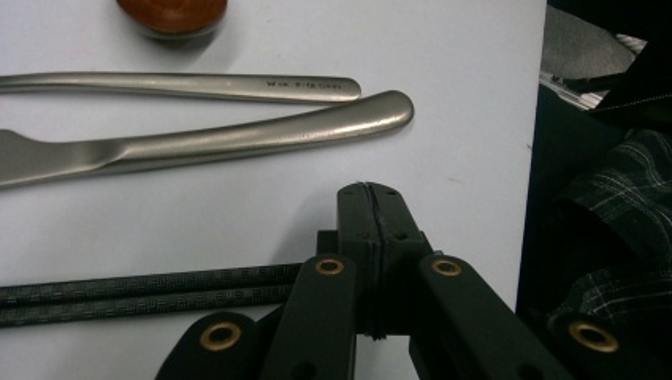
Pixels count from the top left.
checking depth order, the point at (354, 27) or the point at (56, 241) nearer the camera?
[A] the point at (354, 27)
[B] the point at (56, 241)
B
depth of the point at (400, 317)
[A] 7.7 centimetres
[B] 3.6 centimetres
A
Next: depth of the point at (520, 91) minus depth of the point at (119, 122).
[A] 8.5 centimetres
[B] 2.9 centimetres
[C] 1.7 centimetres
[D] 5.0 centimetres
D
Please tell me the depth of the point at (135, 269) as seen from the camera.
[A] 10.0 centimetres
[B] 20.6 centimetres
A
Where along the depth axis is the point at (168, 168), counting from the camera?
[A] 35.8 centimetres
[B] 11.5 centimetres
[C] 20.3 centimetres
B
